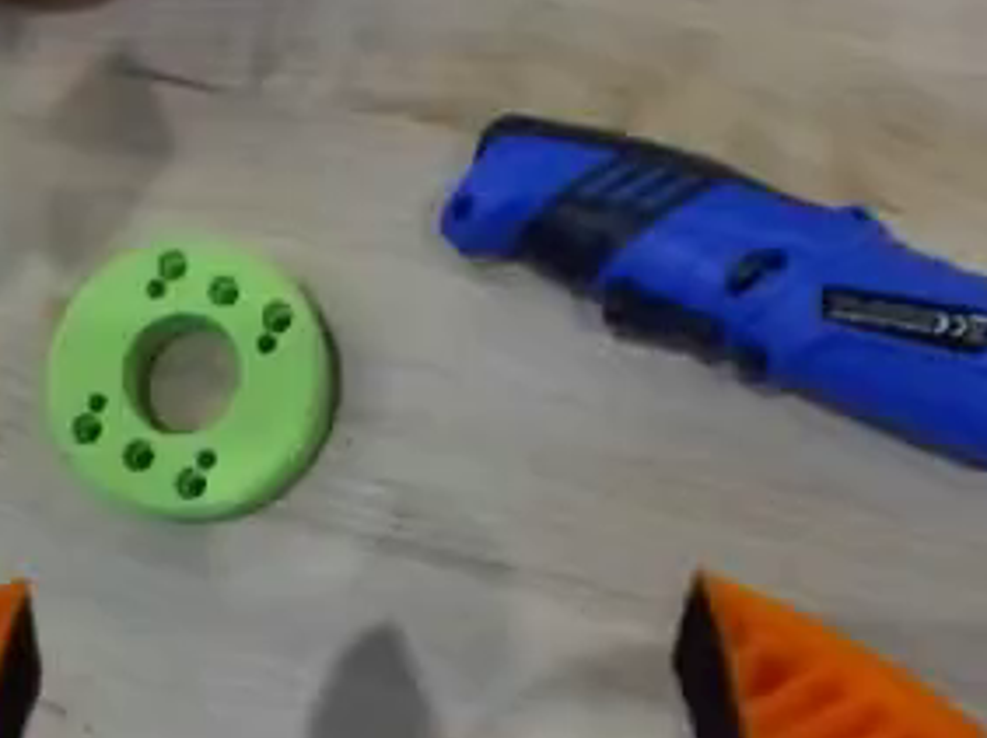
Q: distance camera the blue screwdriver at x=757, y=278
A: approximately 13.8 in
Q: How wide does the green disc at x=173, y=288 measure?
A: approximately 3.6 in
Q: Need depth of the green disc at x=173, y=288 from the camera.
A: approximately 15.7 in
